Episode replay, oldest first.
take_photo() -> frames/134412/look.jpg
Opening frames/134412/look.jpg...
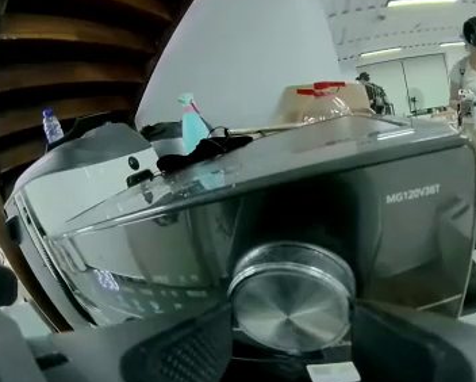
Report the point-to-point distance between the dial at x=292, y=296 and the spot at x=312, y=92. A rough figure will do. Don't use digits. eighty-three centimetres
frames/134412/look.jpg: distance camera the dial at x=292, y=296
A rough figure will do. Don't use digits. eight centimetres
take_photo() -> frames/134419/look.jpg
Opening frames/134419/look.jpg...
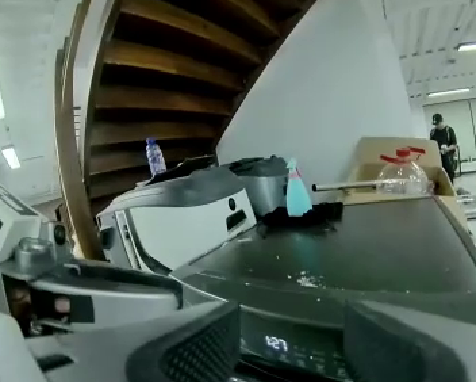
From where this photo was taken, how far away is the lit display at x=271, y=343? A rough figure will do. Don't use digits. twenty-five centimetres
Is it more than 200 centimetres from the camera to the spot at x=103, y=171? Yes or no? no
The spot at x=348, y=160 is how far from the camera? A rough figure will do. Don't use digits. one hundred forty-five centimetres
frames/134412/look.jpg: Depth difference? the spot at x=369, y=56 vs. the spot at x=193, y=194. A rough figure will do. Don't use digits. four hundred eighteen centimetres
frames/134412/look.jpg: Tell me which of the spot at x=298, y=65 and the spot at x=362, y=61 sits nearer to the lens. the spot at x=298, y=65
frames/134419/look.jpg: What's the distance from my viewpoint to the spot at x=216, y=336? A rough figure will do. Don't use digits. eight centimetres
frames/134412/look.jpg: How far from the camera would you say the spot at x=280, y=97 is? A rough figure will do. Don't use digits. one hundred forty-three centimetres
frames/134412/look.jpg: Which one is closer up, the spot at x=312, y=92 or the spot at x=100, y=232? the spot at x=100, y=232
